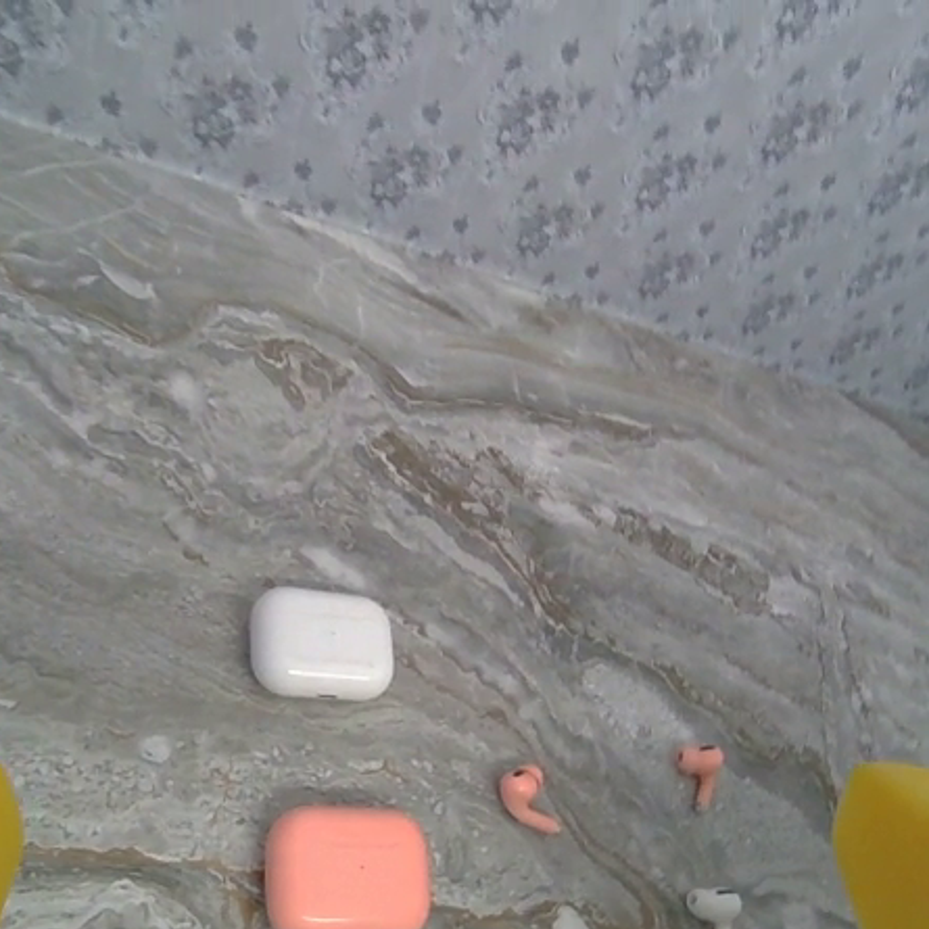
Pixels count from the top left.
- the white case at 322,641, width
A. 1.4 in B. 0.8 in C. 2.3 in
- C
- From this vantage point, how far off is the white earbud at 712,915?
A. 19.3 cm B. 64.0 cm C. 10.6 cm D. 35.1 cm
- D
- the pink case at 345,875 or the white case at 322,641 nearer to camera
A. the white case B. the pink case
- B
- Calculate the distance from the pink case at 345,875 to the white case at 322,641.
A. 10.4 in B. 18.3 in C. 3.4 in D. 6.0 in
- C
